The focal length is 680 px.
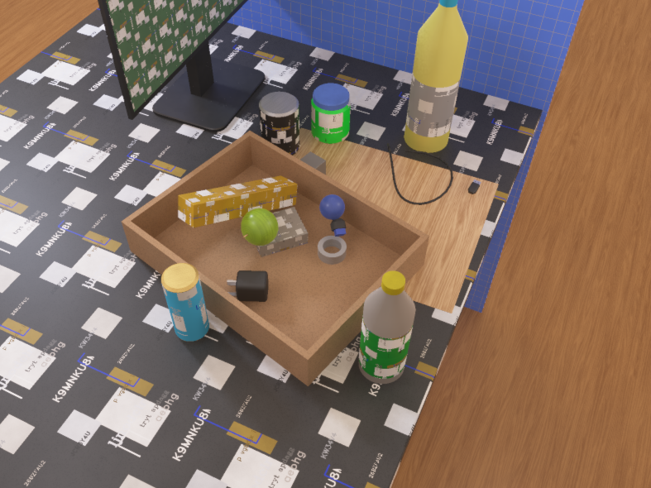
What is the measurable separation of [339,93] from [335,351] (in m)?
0.527

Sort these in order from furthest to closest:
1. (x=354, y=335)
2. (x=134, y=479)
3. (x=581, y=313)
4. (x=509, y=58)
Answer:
(x=581, y=313)
(x=509, y=58)
(x=354, y=335)
(x=134, y=479)

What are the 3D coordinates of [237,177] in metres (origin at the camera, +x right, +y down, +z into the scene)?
(-0.165, -0.125, 1.275)

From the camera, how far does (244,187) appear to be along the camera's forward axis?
3.719 feet

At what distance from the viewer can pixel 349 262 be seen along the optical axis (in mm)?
1144

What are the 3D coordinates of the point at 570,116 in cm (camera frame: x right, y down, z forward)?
(93.3, -48.7, 258.0)

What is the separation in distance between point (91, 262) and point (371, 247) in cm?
47.5

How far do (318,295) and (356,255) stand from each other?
10.7cm

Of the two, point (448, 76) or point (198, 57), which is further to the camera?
point (198, 57)

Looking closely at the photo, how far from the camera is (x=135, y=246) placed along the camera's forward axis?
112.9 cm

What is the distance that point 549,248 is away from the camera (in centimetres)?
214.7

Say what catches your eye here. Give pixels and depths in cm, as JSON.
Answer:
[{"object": "ball", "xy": [332, 207], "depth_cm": 112.1}, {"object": "charger", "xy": [251, 285], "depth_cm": 105.7}, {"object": "plug", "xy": [338, 227], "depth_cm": 114.3}]

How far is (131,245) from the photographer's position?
113.8cm

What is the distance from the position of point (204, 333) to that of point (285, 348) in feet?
0.494

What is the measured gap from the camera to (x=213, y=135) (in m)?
1.358

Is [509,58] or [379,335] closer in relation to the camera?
[379,335]

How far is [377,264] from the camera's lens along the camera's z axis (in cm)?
114.3

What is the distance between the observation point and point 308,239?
1.177 meters
